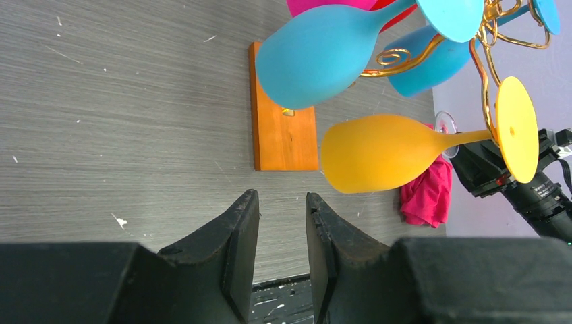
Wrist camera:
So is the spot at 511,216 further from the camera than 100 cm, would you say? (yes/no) No
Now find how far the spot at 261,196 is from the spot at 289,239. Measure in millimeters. Roughly 89 mm
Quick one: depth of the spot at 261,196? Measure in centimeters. Roughly 46.4 cm
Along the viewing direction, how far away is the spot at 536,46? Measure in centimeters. Roughly 28.5 cm
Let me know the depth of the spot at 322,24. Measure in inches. Roughly 8.6 in
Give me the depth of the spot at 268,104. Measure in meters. Roughly 0.470 m
